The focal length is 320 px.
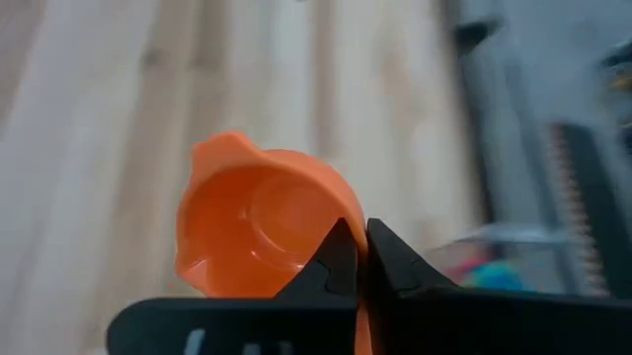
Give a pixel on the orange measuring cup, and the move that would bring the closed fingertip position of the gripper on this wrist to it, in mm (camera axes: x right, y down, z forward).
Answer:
(259,226), offset (-36, 2, 26)

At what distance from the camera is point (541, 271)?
387 mm

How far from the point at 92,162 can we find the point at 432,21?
473 millimetres

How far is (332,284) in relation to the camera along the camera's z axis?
64 mm

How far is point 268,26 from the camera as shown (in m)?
0.37

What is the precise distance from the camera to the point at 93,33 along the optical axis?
0.30 meters

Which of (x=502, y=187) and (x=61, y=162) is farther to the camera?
(x=502, y=187)

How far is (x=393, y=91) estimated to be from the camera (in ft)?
1.33

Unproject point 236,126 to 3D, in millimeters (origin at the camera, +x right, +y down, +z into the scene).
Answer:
(-82, -50, 319)

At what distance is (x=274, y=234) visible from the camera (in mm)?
135

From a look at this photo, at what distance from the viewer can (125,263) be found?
0.25m

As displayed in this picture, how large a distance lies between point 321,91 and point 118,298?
27.6 centimetres

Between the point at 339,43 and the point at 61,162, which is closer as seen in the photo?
the point at 61,162

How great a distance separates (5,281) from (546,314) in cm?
31.3

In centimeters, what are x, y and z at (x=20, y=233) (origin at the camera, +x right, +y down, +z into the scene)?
(-21.9, 4.1, 23.4)

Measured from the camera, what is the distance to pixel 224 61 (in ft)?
1.11

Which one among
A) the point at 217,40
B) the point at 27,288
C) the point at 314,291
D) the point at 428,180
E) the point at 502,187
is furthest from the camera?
the point at 502,187

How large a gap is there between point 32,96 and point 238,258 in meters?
0.27
